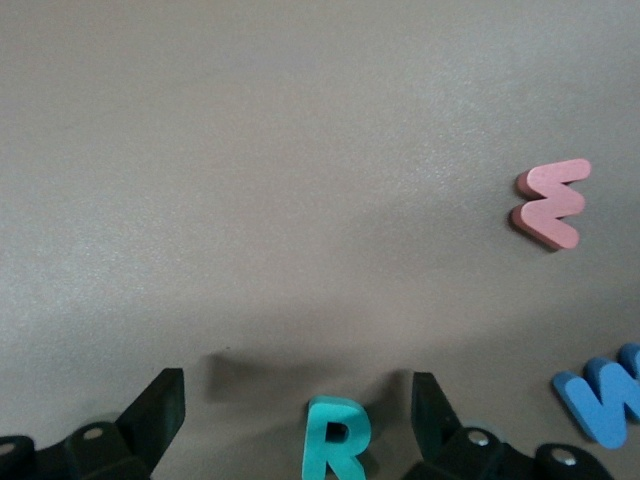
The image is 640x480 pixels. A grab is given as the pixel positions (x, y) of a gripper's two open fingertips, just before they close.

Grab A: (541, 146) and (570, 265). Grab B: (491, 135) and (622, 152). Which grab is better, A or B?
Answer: A

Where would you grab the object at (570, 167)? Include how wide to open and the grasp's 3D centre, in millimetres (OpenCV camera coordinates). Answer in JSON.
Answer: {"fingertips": [[489, 191], [602, 212]], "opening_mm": 47, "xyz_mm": [91, -17, 157]}

